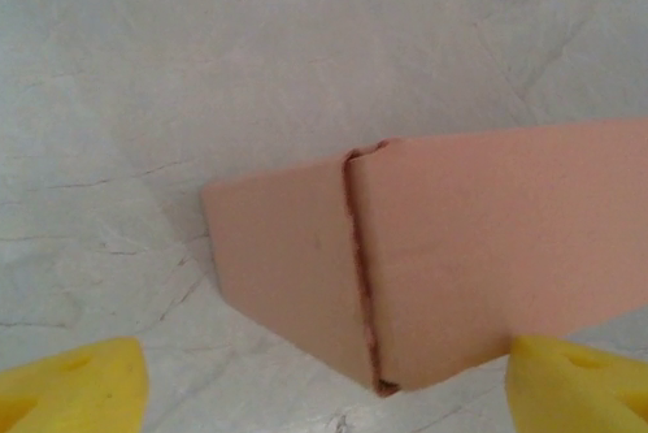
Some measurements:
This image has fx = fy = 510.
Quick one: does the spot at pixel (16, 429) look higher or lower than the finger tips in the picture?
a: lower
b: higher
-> a
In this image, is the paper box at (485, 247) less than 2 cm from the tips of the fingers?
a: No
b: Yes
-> a
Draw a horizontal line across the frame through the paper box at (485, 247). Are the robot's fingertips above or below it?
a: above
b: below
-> b
